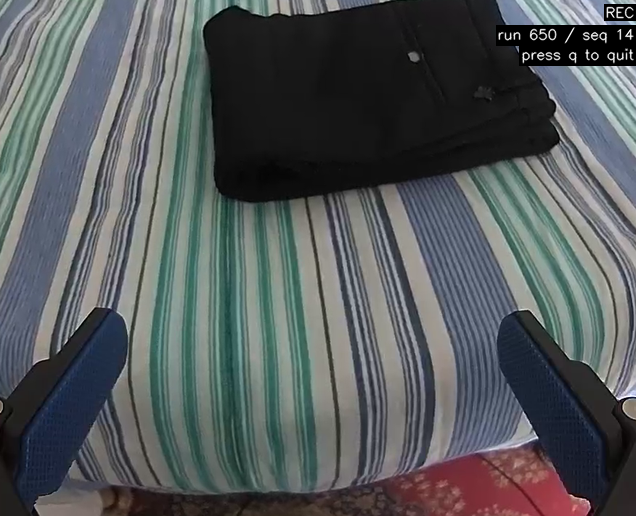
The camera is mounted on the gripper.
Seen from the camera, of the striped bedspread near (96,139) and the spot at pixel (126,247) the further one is the striped bedspread near (96,139).
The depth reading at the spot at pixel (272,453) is 31 centimeters.
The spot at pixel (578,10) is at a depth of 57 centimeters.
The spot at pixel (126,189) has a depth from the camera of 40 centimeters.
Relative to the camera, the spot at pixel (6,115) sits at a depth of 47 centimeters.
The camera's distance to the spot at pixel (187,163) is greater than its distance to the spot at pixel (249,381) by 10 centimeters.
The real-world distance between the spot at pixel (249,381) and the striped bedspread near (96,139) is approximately 32 centimeters.
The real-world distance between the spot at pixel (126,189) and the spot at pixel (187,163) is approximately 7 centimeters.
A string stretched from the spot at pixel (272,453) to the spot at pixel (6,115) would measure 52 centimeters.
